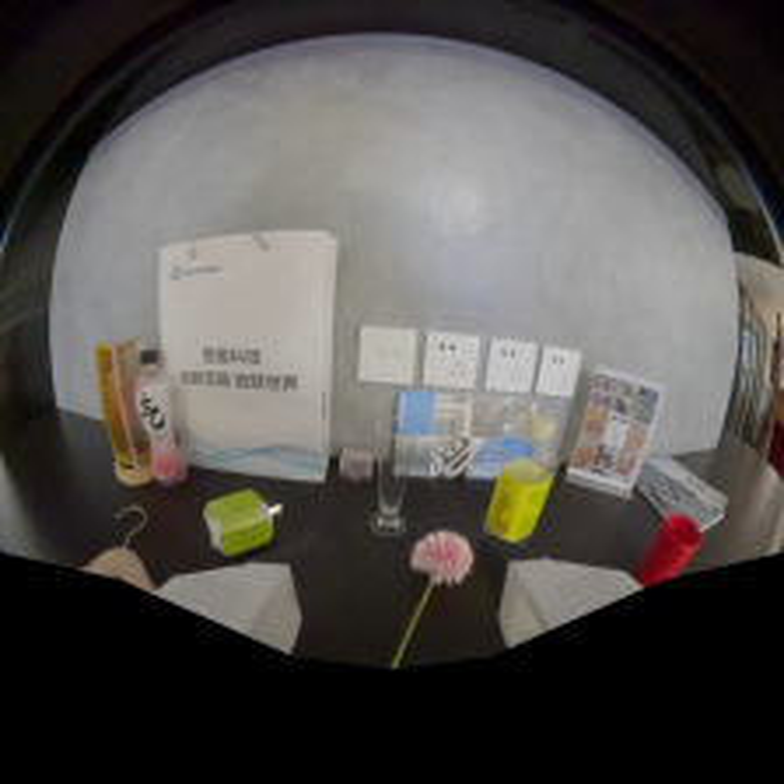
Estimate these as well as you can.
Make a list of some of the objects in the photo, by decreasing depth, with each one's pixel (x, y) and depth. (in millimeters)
- white wall socket: [558, 369]; 476 mm
- white wall socket: [512, 365]; 472 mm
- white wall socket: [453, 362]; 470 mm
- white wall socket: [386, 355]; 466 mm
- small pink box: [358, 467]; 466 mm
- white paper bag: [246, 320]; 348 mm
- clear glass vase: [393, 446]; 315 mm
- clear plastic bottle: [152, 383]; 314 mm
- clear plastic bottle: [523, 484]; 295 mm
- pink flower: [446, 558]; 272 mm
- green charger: [236, 523]; 272 mm

